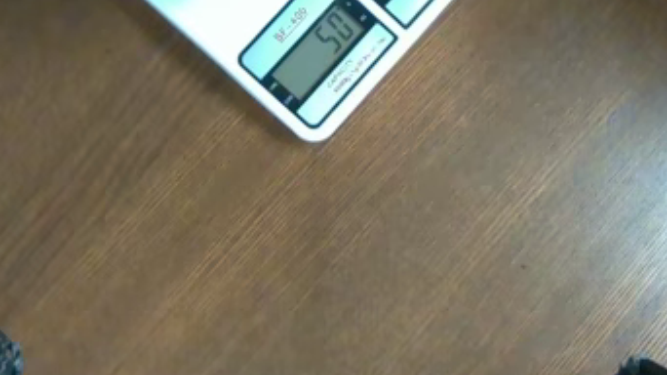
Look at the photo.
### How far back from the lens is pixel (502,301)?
34.1 cm

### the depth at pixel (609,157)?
34.9 cm

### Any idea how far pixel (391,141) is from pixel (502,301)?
10.4 cm

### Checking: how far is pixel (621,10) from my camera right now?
35.6 cm

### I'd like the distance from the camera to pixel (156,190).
34.0 cm

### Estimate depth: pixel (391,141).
34.6 cm

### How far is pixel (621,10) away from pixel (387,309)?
21.3 cm

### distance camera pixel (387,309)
33.9 cm

